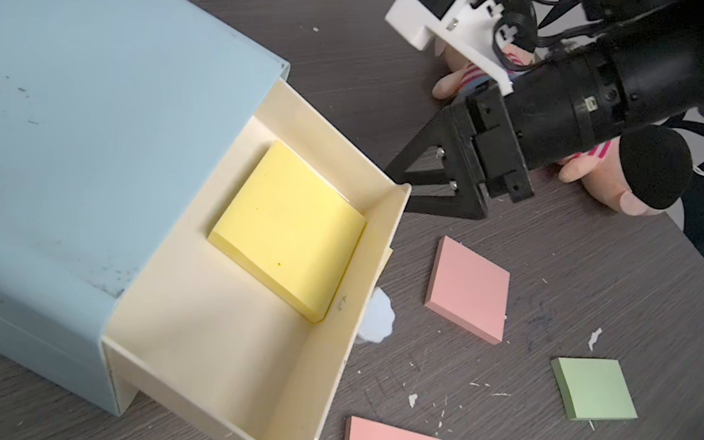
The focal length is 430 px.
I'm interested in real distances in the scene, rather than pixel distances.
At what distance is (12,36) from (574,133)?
0.293m

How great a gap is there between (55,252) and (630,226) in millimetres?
658

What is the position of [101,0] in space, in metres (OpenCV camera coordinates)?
(-0.123, -0.100, 0.206)

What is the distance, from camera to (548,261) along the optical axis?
0.508 m

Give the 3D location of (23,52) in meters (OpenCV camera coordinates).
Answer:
(-0.140, -0.066, 0.173)

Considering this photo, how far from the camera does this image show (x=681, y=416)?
1.529ft

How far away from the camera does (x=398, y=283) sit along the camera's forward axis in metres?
0.407

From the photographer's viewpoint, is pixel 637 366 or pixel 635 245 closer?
pixel 637 366

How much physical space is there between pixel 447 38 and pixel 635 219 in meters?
0.482

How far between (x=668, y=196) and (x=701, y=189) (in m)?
0.214

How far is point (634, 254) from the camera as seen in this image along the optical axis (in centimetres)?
58.2

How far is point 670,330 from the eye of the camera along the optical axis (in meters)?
0.531

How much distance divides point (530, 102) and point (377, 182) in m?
0.098

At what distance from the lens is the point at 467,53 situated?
280 millimetres

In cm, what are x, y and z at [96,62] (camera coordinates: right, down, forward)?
(-11.5, -6.6, 18.6)

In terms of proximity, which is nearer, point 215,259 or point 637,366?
point 215,259

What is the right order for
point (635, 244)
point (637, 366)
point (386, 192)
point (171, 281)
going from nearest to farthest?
point (171, 281) < point (386, 192) < point (637, 366) < point (635, 244)

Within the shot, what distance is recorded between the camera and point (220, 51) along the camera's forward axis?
222 millimetres

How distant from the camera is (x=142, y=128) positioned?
0.588 ft

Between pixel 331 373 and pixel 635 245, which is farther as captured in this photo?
pixel 635 245

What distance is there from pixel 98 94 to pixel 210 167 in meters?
0.056

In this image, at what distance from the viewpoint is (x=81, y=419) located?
248mm

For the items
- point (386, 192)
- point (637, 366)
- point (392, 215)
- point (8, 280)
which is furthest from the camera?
point (637, 366)
